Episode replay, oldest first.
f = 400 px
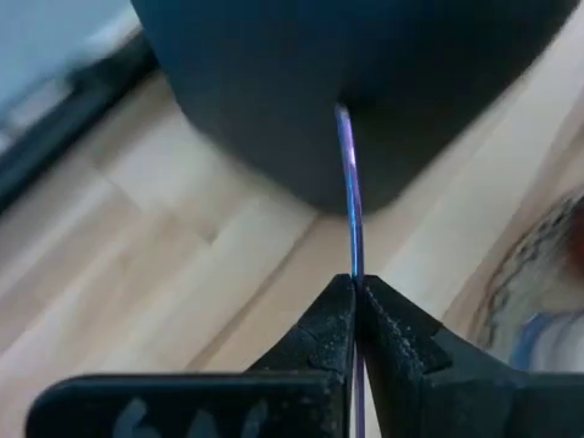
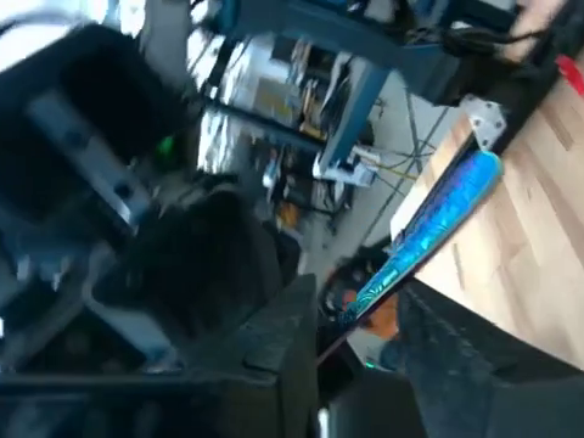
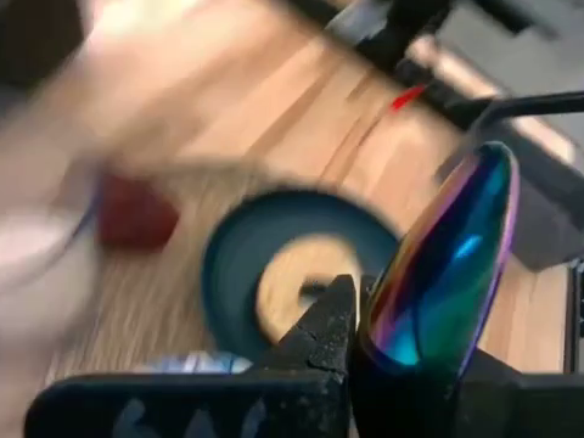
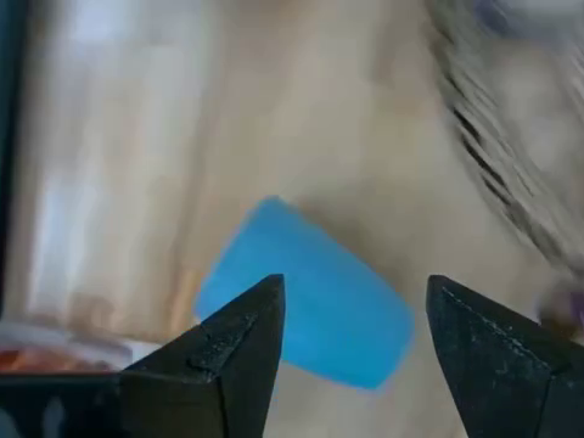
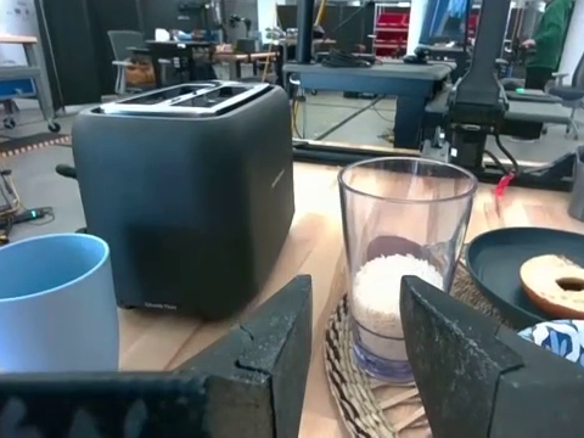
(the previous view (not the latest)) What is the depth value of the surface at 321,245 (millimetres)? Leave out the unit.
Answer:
210
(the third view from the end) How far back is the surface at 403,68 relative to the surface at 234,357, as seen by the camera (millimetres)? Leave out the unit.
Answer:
312
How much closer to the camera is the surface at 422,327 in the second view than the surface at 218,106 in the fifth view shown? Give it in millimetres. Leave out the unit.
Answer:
235
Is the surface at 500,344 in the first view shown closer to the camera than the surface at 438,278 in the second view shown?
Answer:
yes
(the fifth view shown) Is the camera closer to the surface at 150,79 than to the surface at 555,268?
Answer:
no
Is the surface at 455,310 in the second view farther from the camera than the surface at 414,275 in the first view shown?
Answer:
no
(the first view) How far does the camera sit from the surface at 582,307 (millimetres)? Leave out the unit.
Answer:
225
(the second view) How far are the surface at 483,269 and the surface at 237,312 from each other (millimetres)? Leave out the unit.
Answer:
484
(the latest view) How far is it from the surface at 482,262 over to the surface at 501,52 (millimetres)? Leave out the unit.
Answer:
387
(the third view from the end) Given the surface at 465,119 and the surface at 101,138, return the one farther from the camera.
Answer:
surface at 465,119
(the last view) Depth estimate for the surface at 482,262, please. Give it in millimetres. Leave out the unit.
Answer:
398
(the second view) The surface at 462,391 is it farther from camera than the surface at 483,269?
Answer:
no
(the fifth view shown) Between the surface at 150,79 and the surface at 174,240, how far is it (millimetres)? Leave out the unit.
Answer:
5217
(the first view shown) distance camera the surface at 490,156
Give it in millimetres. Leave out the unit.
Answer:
246
